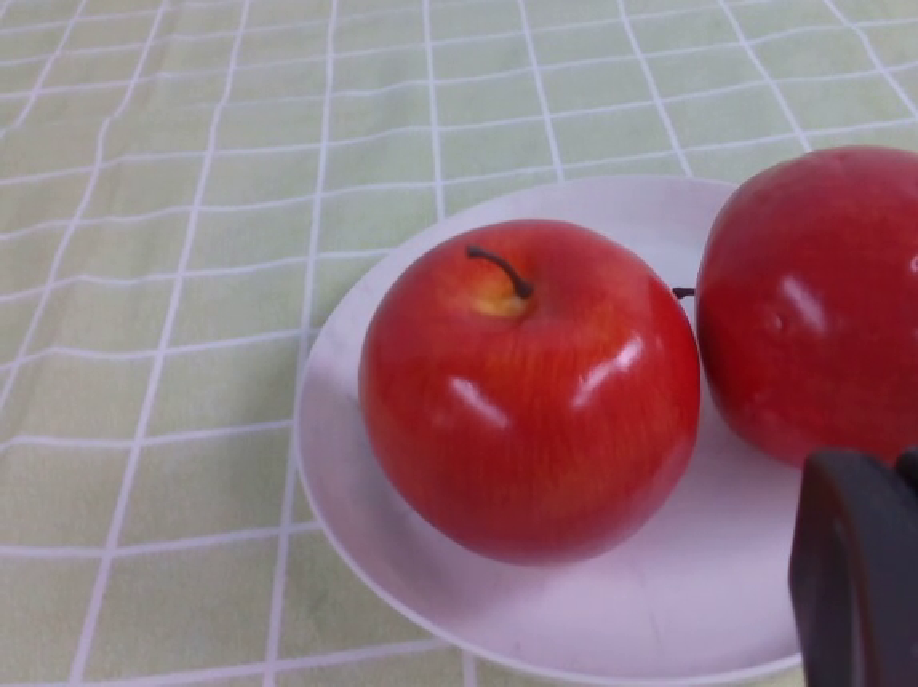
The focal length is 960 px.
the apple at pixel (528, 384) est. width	7.8 cm
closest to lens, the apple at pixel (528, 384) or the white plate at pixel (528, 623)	the apple
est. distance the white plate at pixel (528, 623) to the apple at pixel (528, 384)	6.9 cm
